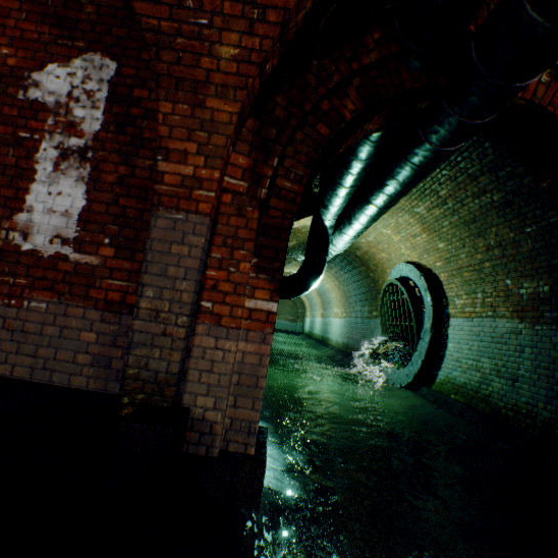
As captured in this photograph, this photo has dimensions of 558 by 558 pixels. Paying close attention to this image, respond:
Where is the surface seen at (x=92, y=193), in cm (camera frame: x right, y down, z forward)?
(-163, -74, 286)

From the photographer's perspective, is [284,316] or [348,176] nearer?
[348,176]

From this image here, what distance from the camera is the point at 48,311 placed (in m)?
2.73

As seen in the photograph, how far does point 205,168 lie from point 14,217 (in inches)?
67.8

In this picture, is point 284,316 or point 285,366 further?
point 284,316

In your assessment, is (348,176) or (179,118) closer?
(179,118)

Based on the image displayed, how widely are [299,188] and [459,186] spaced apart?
13.6ft

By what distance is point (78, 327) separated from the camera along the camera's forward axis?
2.72m

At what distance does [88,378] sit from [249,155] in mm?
2305

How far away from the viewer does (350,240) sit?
8058 mm

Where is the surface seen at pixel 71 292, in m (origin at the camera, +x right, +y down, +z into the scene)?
(-1.75, 0.12, 2.76)

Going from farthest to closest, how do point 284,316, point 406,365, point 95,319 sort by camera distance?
point 284,316, point 406,365, point 95,319

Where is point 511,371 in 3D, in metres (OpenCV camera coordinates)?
(3.71, 1.47, 5.16)

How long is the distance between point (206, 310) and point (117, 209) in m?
1.20

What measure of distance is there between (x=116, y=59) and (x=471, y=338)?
6.93 meters

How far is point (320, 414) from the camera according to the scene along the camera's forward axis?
6.39 meters

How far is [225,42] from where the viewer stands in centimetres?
255

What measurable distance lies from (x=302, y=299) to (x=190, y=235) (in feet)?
109

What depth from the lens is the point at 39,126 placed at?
2.92 meters

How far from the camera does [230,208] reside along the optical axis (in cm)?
278

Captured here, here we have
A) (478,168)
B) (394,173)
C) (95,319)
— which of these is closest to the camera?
(95,319)

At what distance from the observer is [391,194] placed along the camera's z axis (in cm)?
504

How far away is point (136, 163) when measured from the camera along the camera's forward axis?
9.53 feet
